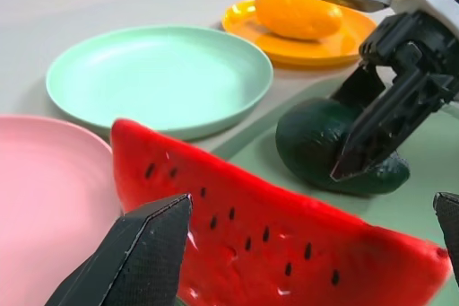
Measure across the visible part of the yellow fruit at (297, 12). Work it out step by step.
Physical size: about 9.9 cm
Edges: (255, 12), (341, 12)
Size in the image = 341 - 255 = 86 px
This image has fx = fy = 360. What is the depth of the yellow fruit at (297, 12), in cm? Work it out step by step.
Distance = focal length * physical size / size in the image = 360 * 9.9 / 86 = 41.4 cm
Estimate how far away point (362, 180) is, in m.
0.220
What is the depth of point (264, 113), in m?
0.308
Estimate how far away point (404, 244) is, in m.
0.119
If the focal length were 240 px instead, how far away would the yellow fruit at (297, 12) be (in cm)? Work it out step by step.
Distance = focal length * physical size / size in the image = 240 * 9.9 / 86 = 27.6 cm
